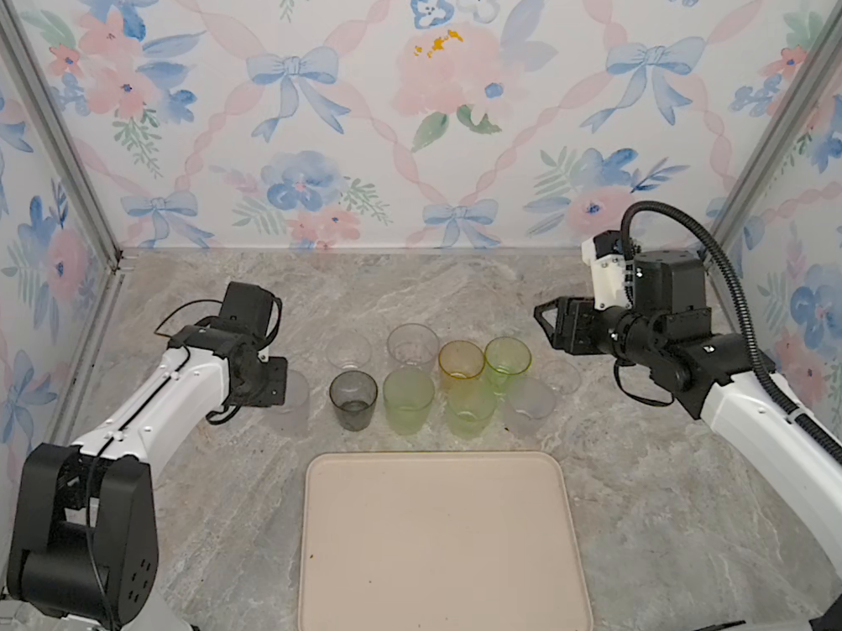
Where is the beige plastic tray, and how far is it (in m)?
(403, 550), 0.869 m
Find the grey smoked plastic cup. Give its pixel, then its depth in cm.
(353, 397), 104.2 cm
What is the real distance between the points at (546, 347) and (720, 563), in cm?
41.5
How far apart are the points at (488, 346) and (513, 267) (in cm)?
29.1
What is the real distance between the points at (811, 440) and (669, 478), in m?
0.47
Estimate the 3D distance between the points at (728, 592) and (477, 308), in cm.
58.1
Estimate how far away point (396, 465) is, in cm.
96.4
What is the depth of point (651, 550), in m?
0.88
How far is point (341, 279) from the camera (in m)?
1.20
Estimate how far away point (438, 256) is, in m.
1.25
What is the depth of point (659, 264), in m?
0.63
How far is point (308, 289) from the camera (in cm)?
120.2
